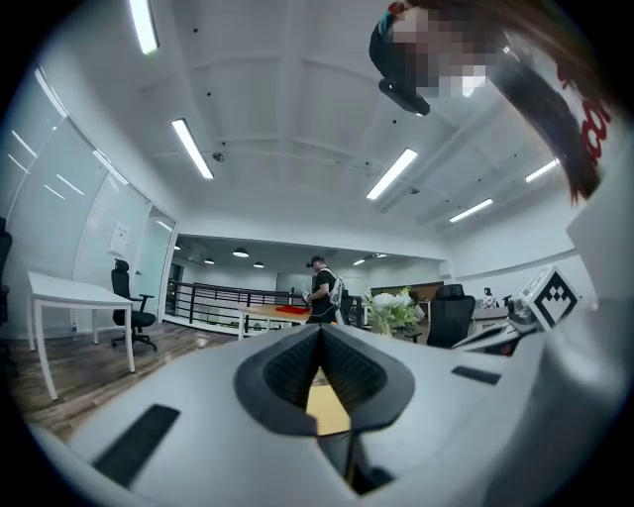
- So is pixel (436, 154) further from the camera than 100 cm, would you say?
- Yep.
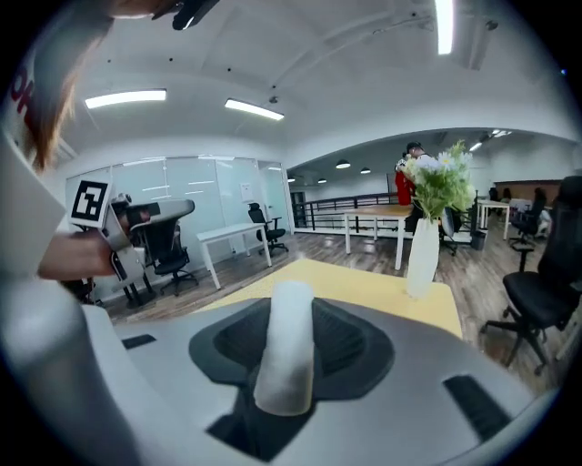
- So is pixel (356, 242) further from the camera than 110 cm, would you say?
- Yep.
